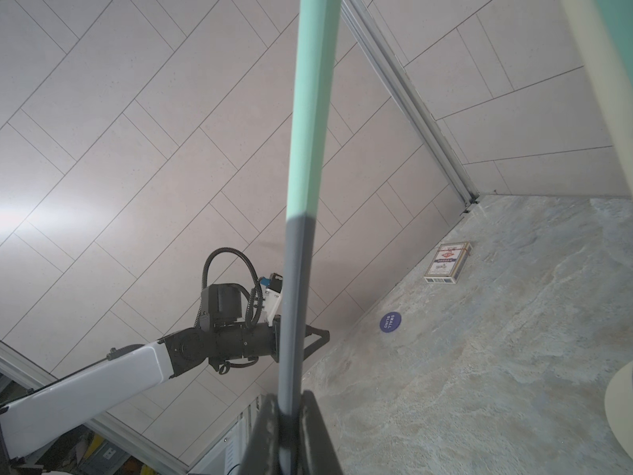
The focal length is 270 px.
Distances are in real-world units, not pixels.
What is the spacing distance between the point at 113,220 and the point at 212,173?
0.789 feet

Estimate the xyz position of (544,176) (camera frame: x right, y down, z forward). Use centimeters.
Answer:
(41.2, -10.2, 54.4)

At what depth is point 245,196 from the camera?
0.623 m

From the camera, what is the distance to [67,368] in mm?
568

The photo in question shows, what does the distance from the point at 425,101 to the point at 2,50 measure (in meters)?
0.861

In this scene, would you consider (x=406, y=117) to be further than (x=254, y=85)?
Yes

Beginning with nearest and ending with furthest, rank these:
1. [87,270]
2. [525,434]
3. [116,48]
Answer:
[525,434]
[116,48]
[87,270]

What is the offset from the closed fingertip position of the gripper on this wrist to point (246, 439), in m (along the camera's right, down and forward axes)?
(-0.163, 0.407, 0.524)

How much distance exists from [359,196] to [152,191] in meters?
0.487

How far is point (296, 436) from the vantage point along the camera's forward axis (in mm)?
76

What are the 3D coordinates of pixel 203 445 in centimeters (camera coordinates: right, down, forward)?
(-31.4, 53.7, 68.1)

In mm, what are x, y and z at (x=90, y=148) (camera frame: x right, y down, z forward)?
(-482, -178, 524)

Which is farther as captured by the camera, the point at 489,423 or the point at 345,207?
the point at 345,207

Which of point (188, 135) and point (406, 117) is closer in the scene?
point (188, 135)

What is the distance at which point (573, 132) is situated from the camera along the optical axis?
45.3cm

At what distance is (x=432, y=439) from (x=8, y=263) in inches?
34.34

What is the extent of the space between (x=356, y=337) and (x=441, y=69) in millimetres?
541

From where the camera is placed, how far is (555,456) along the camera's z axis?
29.8 centimetres

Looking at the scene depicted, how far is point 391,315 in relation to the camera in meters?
0.604

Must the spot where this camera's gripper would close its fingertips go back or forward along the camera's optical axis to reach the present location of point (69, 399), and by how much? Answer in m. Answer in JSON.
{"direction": "forward", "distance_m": 0.204}

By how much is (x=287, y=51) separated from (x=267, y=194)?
291 mm

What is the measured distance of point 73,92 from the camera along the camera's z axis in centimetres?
50.4

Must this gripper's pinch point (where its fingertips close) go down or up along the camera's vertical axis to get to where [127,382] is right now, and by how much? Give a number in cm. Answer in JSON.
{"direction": "down", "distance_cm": 13.9}

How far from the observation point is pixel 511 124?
1.729 ft

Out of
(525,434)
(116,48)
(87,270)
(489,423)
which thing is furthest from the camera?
(87,270)

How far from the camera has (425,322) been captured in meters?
0.531

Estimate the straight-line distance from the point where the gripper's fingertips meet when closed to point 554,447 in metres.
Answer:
0.370
